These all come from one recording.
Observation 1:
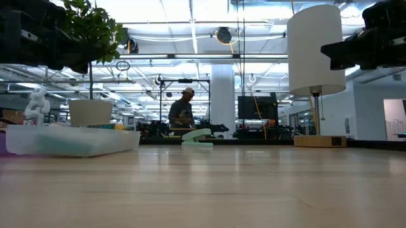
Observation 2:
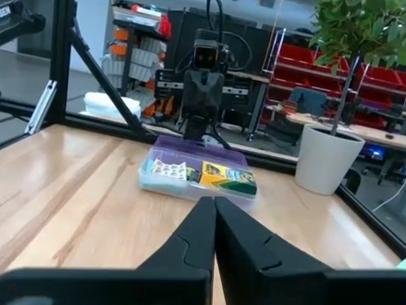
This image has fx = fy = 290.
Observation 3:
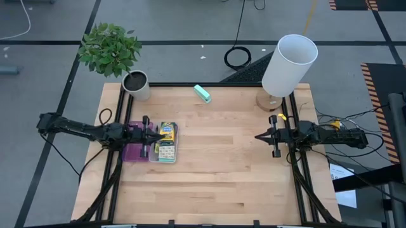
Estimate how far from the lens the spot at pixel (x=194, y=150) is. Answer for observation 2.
67.7 centimeters
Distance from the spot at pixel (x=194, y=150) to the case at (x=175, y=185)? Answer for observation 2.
19.2 centimeters
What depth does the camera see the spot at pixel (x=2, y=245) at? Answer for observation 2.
30.6 centimeters
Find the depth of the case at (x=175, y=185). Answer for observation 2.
49.6 centimeters
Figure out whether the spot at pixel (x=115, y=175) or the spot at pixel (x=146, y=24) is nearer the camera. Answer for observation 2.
The spot at pixel (x=115, y=175)
